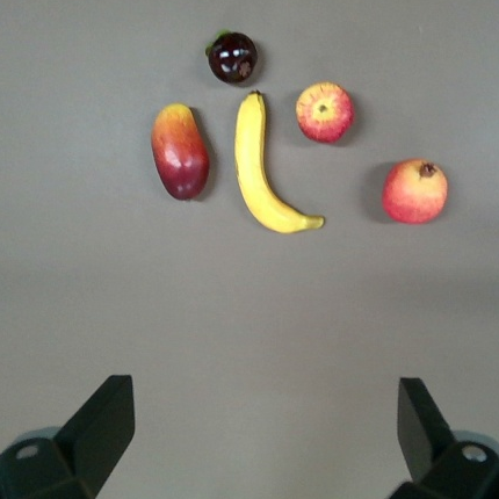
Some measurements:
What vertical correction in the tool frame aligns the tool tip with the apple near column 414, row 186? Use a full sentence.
In gripper coordinates, the vertical delta from the gripper's pointing axis to the apple near column 414, row 186 is 8.3cm up.
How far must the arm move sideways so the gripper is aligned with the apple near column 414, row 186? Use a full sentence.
With respect to the gripper tips, the lateral displacement of the apple near column 414, row 186 is 14.8cm right.
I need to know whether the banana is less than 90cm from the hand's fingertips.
yes
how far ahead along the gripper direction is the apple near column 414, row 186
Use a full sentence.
The axial distance from the jaws to the apple near column 414, row 186 is 35.9cm.
